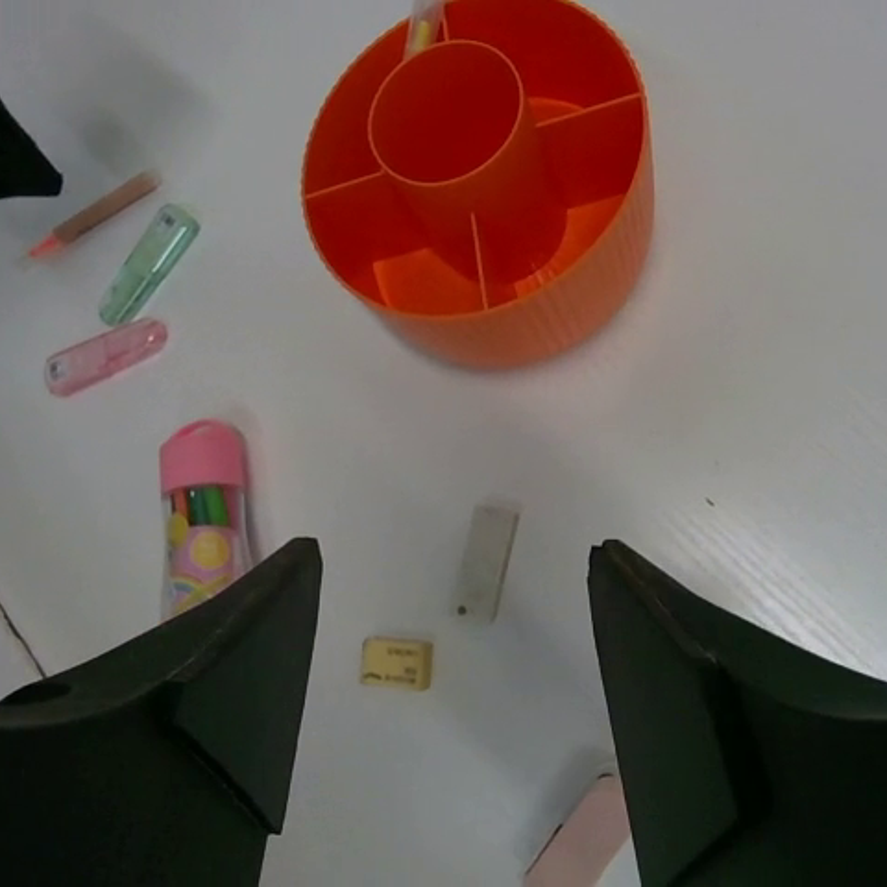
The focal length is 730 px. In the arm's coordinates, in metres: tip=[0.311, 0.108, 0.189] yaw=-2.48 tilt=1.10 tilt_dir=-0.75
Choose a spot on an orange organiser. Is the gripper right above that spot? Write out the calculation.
Orange organiser: at (479, 183)
Spot straight below the gripper: (589, 590)
Gap right in the image ≈ -0.019 m
Gap up in the image ≈ 0.145 m
Image right, in the arm's axes = (cos(yaw), sin(yaw)) = (cos(-2.48), sin(-2.48)) = (-0.789, -0.614)
Image up, in the arm's axes = (-sin(yaw), cos(yaw)) = (0.614, -0.789)
Move = gap right × image right + gap up × image up = -0.019 × (-0.789, -0.614) + 0.145 × (0.614, -0.789) = (0.104, -0.103) m
New position = tip + move = (0.311, 0.108) + (0.104, -0.103) = (0.415, 0.005) m
Distance to move = √(0.104² + (-0.103)²) = 0.146 m
Lined up (within 0.02 m)? 0.146 ≥ 0.02, so no
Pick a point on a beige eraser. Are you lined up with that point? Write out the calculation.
Beige eraser: at (392, 660)
Spot straight below the gripper: (589, 590)
Gap right in the image ≈ -0.094 m
Gap up in the image ≈ -0.032 m
Image right, in the arm's axes = (cos(yaw), sin(yaw)) = (cos(-2.48), sin(-2.48)) = (-0.789, -0.614)
Image up, in the arm's axes = (-sin(yaw), cos(yaw)) = (0.614, -0.789)
Move = gap right × image right + gap up × image up = -0.094 × (-0.789, -0.614) + (-0.032) × (0.614, -0.789) = (0.055, 0.083) m
New position = tip + move = (0.311, 0.108) + (0.055, 0.083) = (0.366, 0.191) m
Distance to move = √(0.055² + 0.083²) = 0.100 m
Lined up (within 0.02 m)? 0.100 ≥ 0.02, so no
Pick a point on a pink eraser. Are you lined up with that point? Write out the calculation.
Pink eraser: at (583, 849)
Spot straight below the gripper: (589, 590)
Gap right in the image ≈ -0.002 m
Gap up in the image ≈ -0.101 m
Image right, in the arm's axes = (cos(yaw), sin(yaw)) = (cos(-2.48), sin(-2.48)) = (-0.789, -0.614)
Image up, in the arm's axes = (-sin(yaw), cos(yaw)) = (0.614, -0.789)
Move = gap right × image right + gap up × image up = -0.002 × (-0.789, -0.614) + (-0.101) × (0.614, -0.789) = (-0.060, 0.081) m
New position = tip + move = (0.311, 0.108) + (-0.060, 0.081) = (0.251, 0.189) m
Distance to move = √((-0.060)² + 0.081²) = 0.101 m
Lined up (within 0.02 m)? 0.101 ≥ 0.02, so no
